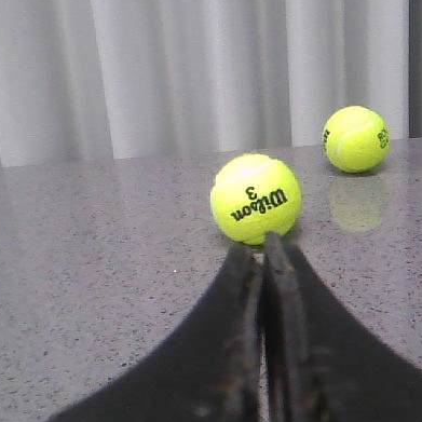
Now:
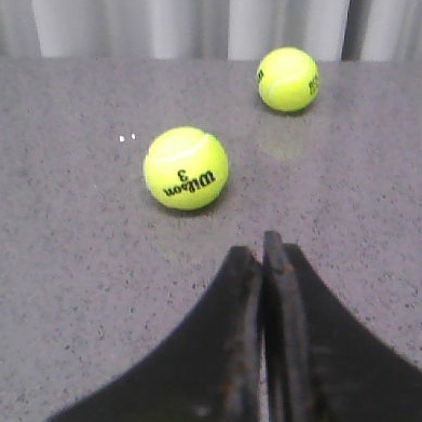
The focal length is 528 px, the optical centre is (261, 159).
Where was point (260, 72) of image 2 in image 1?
[326, 132]
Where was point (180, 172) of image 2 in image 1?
[249, 189]
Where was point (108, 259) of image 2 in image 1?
[173, 289]
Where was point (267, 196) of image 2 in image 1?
[346, 232]
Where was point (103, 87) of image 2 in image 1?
[170, 173]
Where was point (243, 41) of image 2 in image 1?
[306, 128]
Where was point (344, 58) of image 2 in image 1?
[412, 137]
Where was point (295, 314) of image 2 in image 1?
on the gripper
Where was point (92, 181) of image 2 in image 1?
[157, 233]
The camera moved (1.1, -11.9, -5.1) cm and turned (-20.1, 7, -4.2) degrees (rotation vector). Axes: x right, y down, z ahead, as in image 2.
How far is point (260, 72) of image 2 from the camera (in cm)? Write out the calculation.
Same point in image 1: (326, 132)
Lens distortion: small
Without the rotation = (326, 132) rotated by (20.1, -7, 4.2) degrees = (272, -61)
Shift in y = -61 - 72 = -133 px
Pixels from centre = -61 - 159 = -220 px
Depth = (focal length · move down - pixels from centre · move ahead) / shift = (528 · (-11.9) - (-220) · (-5.1)) / (-133) = (-6283.2 - 1122) / (-133) = -7405.2 / (-133) = 55.7 cm
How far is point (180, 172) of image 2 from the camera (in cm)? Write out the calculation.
Same point in image 1: (249, 189)
Lens distortion: small
Without the rotation = (249, 189) rotated by (20.1, -7, 4.2) degrees = (186, -5)
Shift in y = -5 - 172 = -177 px
Pixels from centre = -5 - 159 = -164 px
Depth = (focal length · move down - pixels from centre · move ahead) / shift = (528 · (-11.9) - (-164) · (-5.1)) / (-177) = (-6283.2 - 836.4) / (-177) = -7119.6 / (-177) = 40.2 cm
